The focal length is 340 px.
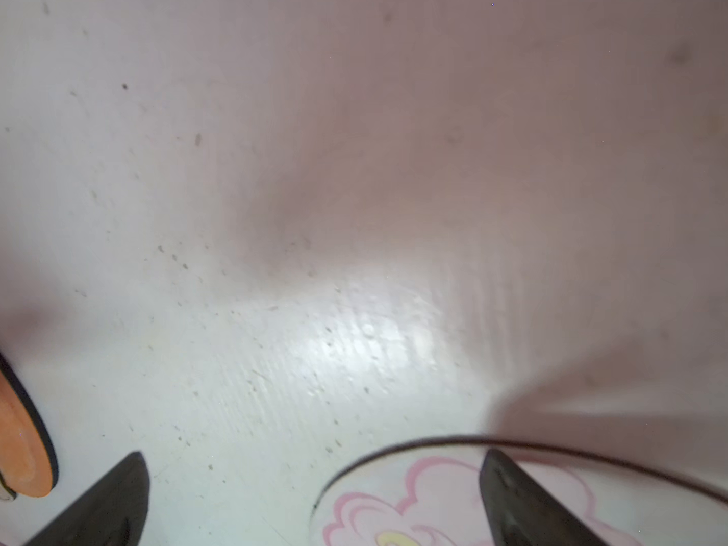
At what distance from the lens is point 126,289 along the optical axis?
0.13 m

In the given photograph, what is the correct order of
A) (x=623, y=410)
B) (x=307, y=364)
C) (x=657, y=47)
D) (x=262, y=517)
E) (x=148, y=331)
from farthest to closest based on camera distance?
1. (x=262, y=517)
2. (x=148, y=331)
3. (x=307, y=364)
4. (x=623, y=410)
5. (x=657, y=47)

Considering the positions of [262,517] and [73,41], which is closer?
[73,41]

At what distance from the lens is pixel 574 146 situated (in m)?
0.07

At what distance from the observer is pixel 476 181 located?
8.0cm

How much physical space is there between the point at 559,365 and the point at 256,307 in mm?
88

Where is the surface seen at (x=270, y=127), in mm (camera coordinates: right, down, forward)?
(-25, -36, 89)

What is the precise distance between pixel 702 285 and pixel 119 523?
5.14 inches

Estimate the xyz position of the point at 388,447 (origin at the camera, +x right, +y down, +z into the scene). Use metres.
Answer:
(0.008, 0.056, 0.121)

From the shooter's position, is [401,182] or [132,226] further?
[132,226]

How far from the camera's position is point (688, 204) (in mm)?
72

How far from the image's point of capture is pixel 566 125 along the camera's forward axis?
72 mm

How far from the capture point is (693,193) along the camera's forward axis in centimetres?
7.1

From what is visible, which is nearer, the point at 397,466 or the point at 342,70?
the point at 342,70

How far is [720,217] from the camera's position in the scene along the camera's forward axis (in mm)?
71

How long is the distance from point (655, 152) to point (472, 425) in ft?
0.24

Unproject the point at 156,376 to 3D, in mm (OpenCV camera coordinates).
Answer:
(-97, 45, 149)

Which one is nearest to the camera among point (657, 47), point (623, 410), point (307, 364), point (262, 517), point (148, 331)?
point (657, 47)

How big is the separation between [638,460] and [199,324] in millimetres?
138

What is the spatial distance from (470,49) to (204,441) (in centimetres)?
17.4

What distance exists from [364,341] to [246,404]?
2.55 inches

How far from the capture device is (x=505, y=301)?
0.09 meters

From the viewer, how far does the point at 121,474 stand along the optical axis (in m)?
0.07
